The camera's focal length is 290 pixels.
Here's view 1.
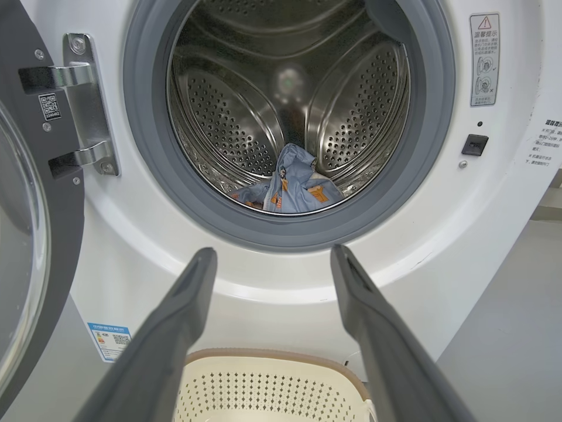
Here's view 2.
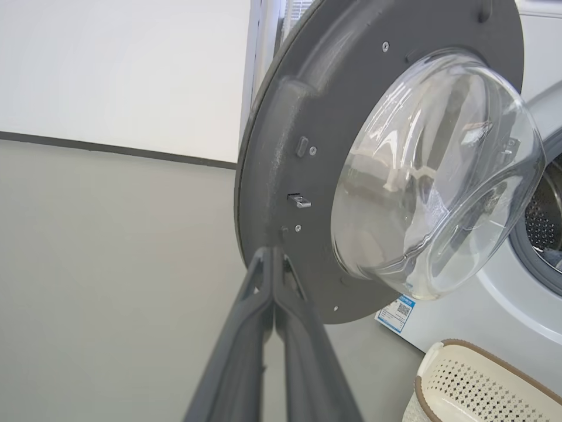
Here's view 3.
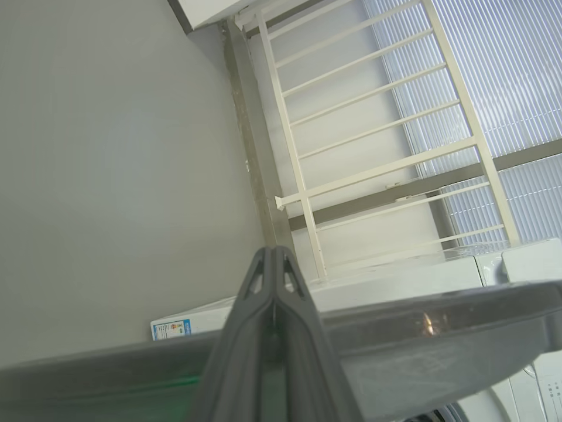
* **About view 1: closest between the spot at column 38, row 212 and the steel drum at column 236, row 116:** The spot at column 38, row 212
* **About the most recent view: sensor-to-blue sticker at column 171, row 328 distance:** 61 centimeters
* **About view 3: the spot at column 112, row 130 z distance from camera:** 68 centimeters
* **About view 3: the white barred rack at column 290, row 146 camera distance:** 128 centimeters
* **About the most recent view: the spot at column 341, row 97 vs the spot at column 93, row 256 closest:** The spot at column 93, row 256
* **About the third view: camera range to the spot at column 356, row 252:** 124 centimeters
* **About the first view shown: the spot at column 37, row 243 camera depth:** 16 centimeters
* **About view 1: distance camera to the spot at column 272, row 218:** 39 centimeters
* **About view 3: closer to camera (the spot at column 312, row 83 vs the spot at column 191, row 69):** The spot at column 191, row 69
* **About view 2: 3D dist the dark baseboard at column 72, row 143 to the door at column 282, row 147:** 168 centimeters
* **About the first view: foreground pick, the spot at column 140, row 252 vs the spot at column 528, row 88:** The spot at column 528, row 88
